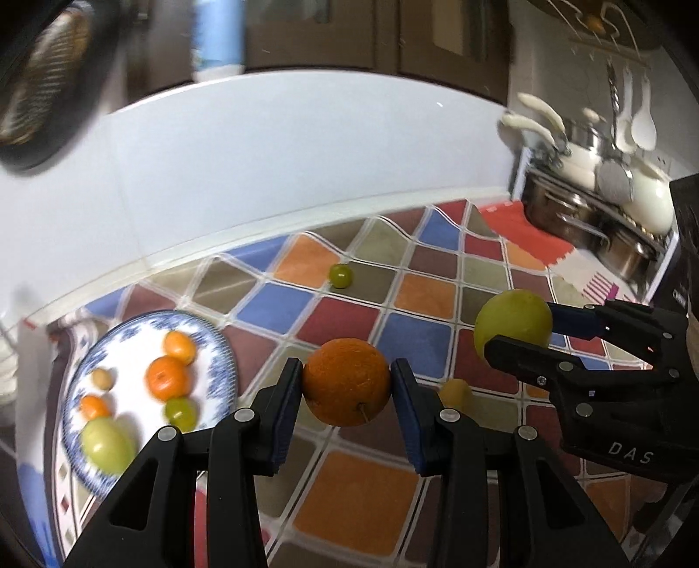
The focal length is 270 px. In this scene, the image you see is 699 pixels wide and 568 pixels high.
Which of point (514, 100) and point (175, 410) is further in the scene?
point (514, 100)

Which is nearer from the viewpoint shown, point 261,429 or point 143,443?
point 261,429

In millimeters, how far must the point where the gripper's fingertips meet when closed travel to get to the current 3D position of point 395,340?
128

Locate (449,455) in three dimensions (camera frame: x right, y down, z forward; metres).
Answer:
(0.029, 0.044, 0.062)

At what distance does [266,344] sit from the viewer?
244 mm

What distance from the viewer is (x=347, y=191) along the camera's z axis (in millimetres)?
353

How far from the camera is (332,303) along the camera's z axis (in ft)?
0.944

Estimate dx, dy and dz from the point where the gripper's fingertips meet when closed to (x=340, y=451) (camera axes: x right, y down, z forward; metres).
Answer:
(-0.004, 0.075, 0.038)

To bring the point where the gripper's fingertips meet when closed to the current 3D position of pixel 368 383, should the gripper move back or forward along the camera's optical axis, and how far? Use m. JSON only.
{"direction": "back", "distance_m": 0.033}

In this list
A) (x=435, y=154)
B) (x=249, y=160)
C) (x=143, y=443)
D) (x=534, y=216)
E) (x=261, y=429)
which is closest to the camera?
(x=261, y=429)

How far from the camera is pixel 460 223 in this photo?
0.422 meters

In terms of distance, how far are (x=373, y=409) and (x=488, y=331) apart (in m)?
0.084

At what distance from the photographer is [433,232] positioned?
15.60 inches

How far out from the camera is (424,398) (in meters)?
0.086

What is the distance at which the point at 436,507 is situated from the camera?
0.132 meters

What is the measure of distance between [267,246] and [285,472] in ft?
0.809

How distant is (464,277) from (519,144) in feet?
1.424

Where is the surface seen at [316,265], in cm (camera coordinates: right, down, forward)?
(-3.8, -3.9, 33.5)

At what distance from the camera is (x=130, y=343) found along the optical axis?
225 millimetres

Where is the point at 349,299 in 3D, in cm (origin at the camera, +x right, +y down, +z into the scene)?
(0.3, 0.3, 29.3)

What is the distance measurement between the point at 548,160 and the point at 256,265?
644 millimetres

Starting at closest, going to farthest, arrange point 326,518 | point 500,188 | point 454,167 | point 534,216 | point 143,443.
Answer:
point 326,518 → point 143,443 → point 454,167 → point 534,216 → point 500,188

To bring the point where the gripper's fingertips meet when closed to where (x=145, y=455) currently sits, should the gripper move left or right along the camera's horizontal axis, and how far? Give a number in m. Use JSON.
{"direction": "left", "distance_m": 0.058}

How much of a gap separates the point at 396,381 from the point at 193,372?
195mm

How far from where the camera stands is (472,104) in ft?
1.131

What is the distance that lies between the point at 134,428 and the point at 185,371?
79 millimetres

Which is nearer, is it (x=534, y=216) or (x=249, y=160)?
(x=249, y=160)
